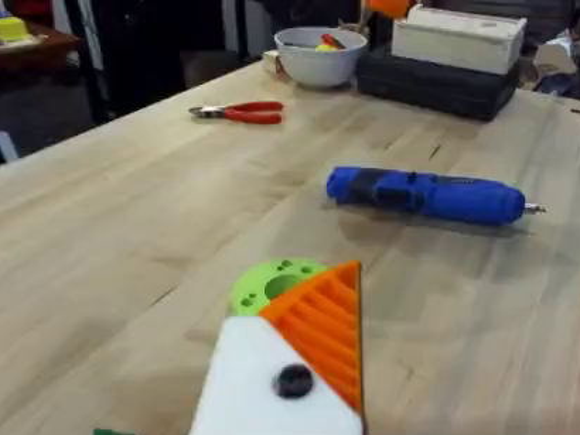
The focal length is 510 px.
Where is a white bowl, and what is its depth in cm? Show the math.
Position in the image: (314, 68)
Endpoints: (280, 57), (358, 57)
Apparent size = 358 - 280 = 78 px
Actual size ≈ 12.5 cm
Distance from the camera = focal length × actual size / apparent size = 510 × 12.5 / 78 = 81.7 cm
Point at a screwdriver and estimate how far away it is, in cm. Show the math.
Position in the image: (453, 198)
Endpoints: (327, 181), (544, 210)
Apparent size = √((544 - 327)² + (210 - 181)²) = 219 px
Actual size ≈ 23.6 cm
Distance from the camera = focal length × actual size / apparent size = 510 × 23.6 / 219 = 55.0 cm
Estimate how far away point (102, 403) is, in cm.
34.1
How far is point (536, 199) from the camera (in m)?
0.590
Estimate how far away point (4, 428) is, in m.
0.323
